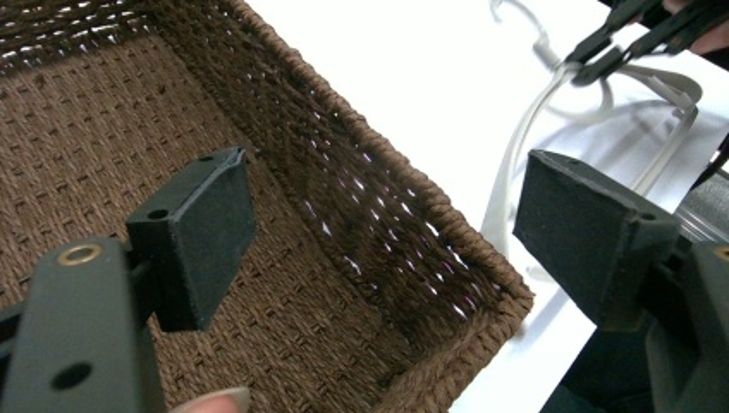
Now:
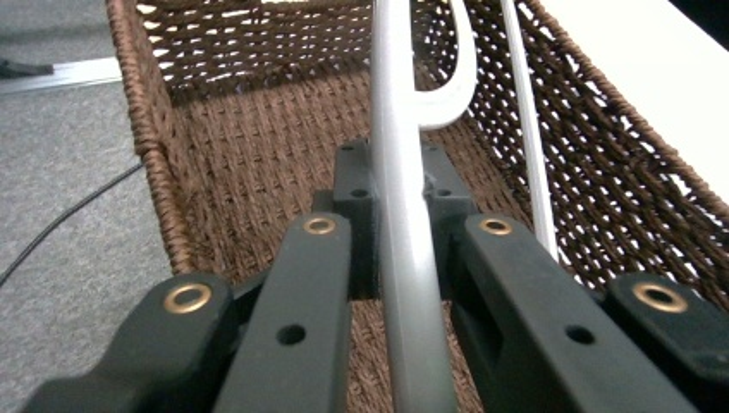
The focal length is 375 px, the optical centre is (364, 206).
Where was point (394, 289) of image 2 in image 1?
moved
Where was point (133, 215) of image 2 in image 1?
hidden
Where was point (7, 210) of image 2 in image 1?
out of view
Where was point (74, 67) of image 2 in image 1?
out of view
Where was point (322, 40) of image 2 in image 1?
out of view
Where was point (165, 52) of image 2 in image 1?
out of view
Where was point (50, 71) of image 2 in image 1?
out of view
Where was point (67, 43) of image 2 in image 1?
out of view
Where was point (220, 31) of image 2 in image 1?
out of view
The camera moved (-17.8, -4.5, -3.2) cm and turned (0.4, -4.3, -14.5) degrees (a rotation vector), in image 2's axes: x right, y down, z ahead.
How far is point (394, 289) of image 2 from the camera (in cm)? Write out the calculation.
In image 1: it moved, so can't triangulate
Depth ≈ 8.1 cm
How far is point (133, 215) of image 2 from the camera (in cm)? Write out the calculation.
In image 1: hidden, so can't triangulate
Depth ≈ 89.8 cm
